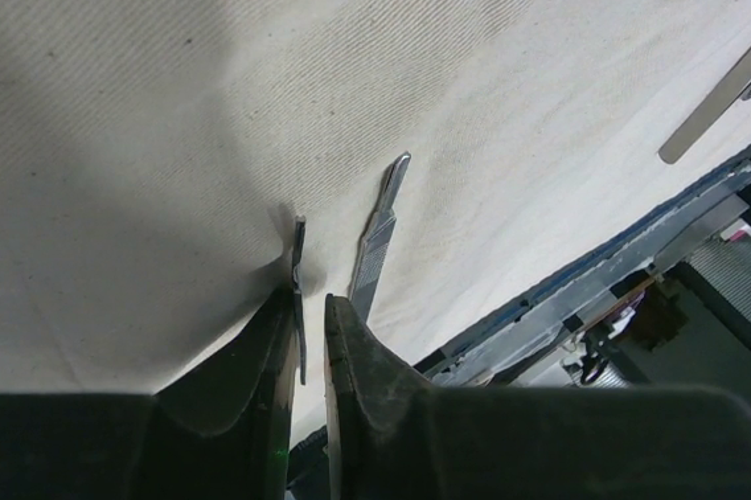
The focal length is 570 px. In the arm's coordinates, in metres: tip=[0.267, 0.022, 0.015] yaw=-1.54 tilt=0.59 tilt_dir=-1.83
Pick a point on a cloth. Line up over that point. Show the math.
Cloth: at (72, 90)
Spot straight below the gripper: (303, 297)
Error right in the image ~ -0.029 m
Error up in the image ~ 0.093 m
Image right, in the arm's axes = (cos(yaw), sin(yaw)) = (cos(-1.54), sin(-1.54)) = (0.031, -1.000)
Image up, in the arm's axes = (-sin(yaw), cos(yaw)) = (1.000, 0.031)
Move = error right * image right + error up * image up = -0.029 * (0.031, -1.000) + 0.093 * (1.000, 0.031) = (0.092, 0.032) m
Target = tip + move = (0.267, 0.022) + (0.092, 0.032) = (0.359, 0.054) m
Distance to move = sqrt(0.092**2 + 0.032**2) = 0.097 m
Already lined up (within 0.02 m)? 0.097 >= 0.02, so no
